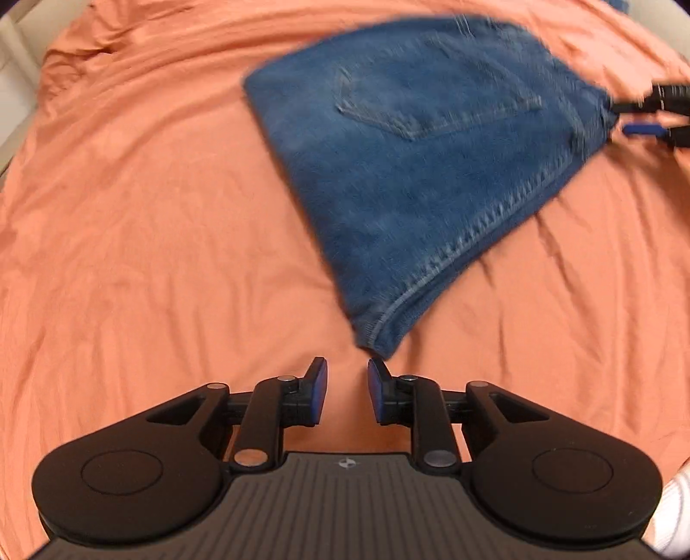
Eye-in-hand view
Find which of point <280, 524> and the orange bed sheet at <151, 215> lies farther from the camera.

The orange bed sheet at <151, 215>.

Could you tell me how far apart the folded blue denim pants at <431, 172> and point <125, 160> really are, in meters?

Approximately 0.31 m.

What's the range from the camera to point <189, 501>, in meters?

Approximately 0.04 m.

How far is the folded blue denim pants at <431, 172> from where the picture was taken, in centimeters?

Approximately 20 cm.

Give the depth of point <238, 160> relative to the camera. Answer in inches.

Approximately 9 in.

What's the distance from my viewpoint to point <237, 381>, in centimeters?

Approximately 16 cm.

